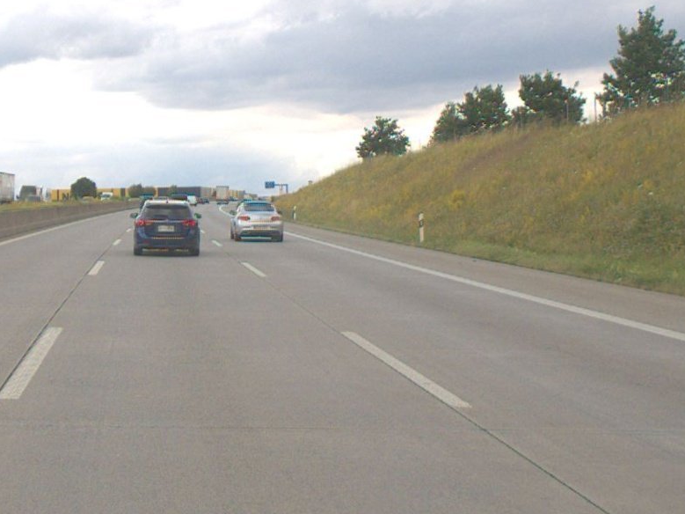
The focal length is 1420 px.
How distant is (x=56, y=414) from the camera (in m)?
9.90

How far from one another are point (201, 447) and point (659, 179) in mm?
38489

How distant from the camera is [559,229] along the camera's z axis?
154ft

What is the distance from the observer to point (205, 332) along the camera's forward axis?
16296 millimetres

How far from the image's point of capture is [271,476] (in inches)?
311

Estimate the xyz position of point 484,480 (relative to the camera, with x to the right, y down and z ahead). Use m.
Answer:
(0.77, 1.17, 8.03)

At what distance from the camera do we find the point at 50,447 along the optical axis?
8.52 meters

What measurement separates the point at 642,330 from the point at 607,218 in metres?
26.0

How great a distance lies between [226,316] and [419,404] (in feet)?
25.9

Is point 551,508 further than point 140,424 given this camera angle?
No

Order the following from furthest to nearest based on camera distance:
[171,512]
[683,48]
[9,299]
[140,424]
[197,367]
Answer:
[683,48], [9,299], [197,367], [140,424], [171,512]

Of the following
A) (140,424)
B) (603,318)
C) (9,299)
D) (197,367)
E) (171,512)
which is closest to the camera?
(171,512)

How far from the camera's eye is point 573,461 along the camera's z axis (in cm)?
871

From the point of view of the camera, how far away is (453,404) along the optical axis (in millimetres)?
10756

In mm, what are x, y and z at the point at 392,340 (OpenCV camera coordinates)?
(531, 858, 15601)

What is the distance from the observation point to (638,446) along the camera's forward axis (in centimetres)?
917

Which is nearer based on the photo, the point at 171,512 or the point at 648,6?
the point at 171,512

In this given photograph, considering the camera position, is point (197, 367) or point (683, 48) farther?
point (683, 48)

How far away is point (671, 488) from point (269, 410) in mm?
3258

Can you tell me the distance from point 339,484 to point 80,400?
3480 mm

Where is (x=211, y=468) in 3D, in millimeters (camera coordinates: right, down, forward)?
(-741, 1133, 8012)

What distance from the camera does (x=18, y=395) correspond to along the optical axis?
10.8m

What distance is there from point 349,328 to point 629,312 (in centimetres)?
502
